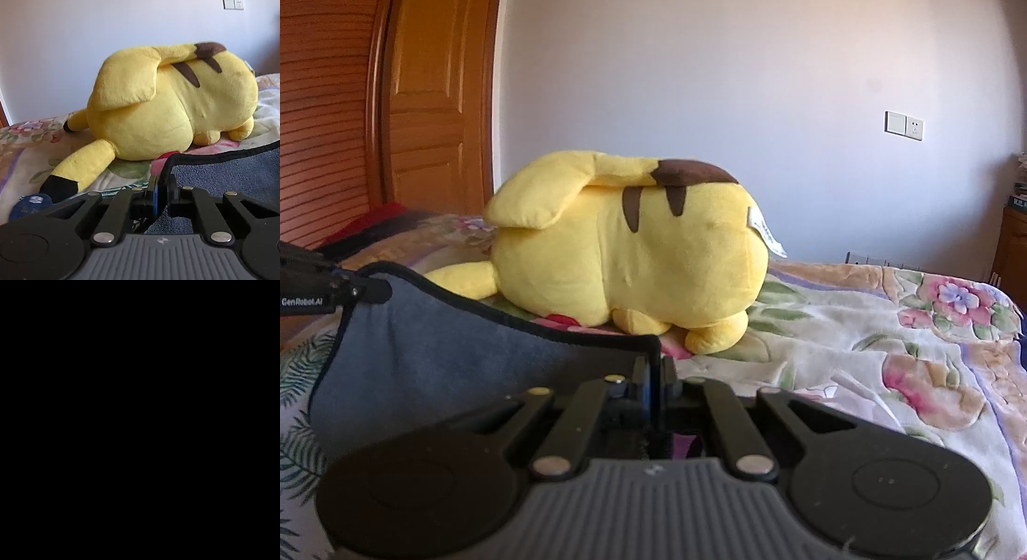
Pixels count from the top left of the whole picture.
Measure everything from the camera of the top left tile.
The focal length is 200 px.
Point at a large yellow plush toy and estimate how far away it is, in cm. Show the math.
Pixel: (175, 103)
Opposite edges: (120, 50), (156, 158)
Size in pixels = √((156 - 120)² + (158 - 50)²) = 114 px
Physical size ≈ 21.7 cm
Distance from the camera = focal length × physical size / size in pixels = 200 × 21.7 / 114 = 38.1 cm
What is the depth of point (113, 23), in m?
1.130
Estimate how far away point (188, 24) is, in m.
1.206
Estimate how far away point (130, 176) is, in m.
0.339
